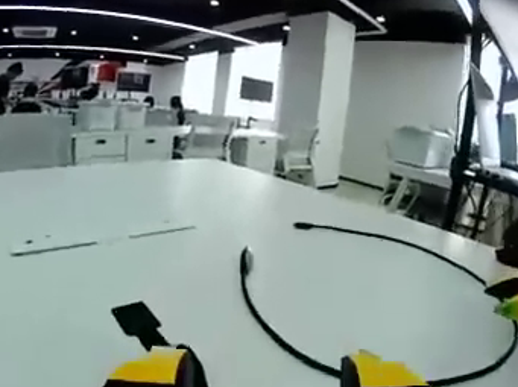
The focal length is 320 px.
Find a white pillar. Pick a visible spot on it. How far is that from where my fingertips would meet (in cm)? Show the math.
Where the fingertips would meet: pixel (252, 325), depth: about 12.4 cm
White pillar: pixel (316, 61), depth: about 408.4 cm
Forward = object depth - fingertip depth = 408.4 - 12.4 = 396.0 cm
Right of the fingertips: about 80.0 cm
Down from the fingertips: about -199.5 cm
Distance = sqrt(forward^2 + right^2 + down^2) = sqrt(396.0^2 + 80.0^2 + (-199.5)^2) = 450.6 cm
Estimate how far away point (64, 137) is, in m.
0.897
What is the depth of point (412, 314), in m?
0.313
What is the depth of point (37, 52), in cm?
481.0
